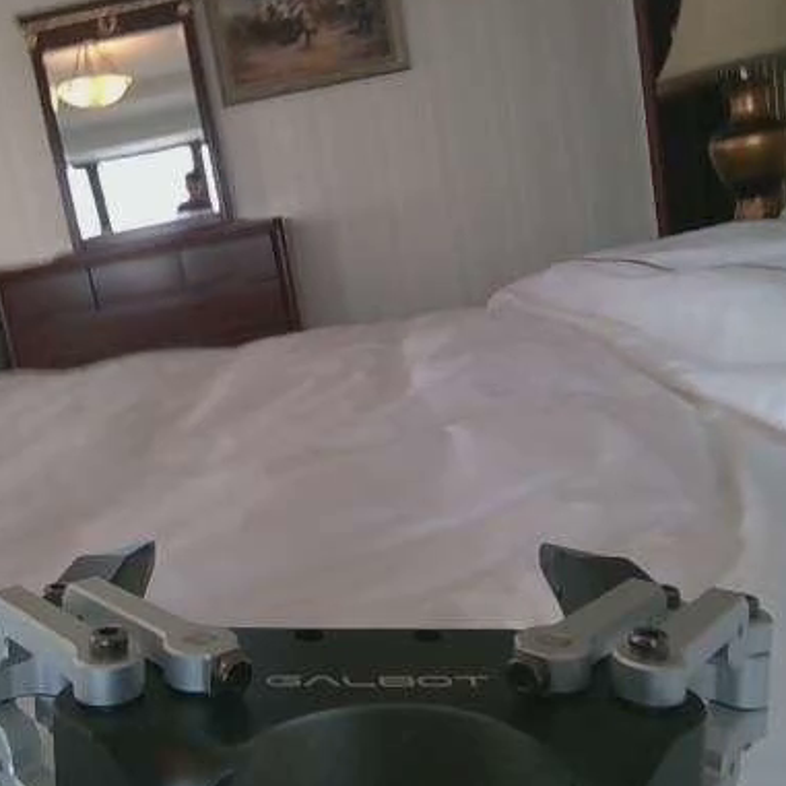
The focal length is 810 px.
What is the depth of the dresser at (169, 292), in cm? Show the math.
Physical size ≈ 113.4 cm
Edge pixels: (1, 321), (290, 272)
Apparent size = sqrt((290 - 1)^2 + (321 - 272)^2) = 293 px
Distance = focal length * physical size / apparent size = 810 * 113.4 / 293 = 313.5 cm
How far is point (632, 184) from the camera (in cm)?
344.6
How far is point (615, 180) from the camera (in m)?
3.446
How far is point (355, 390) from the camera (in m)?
0.944
